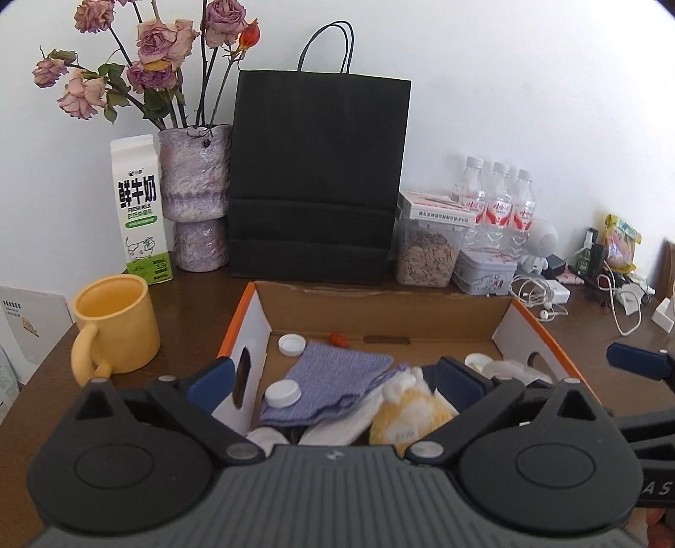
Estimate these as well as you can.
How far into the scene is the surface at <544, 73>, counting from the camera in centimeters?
44.2 centimetres
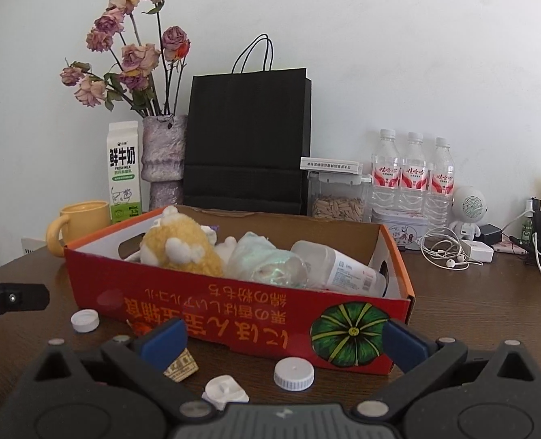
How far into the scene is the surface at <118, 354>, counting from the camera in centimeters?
7.4 centimetres
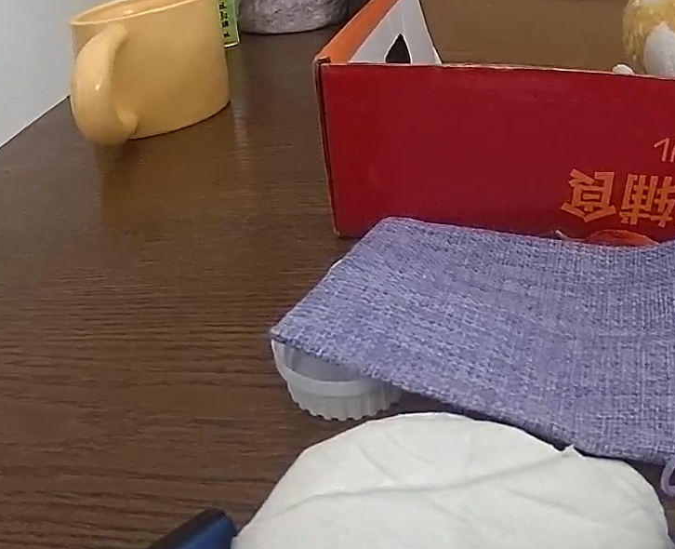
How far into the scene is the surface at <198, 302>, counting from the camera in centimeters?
24.6 centimetres
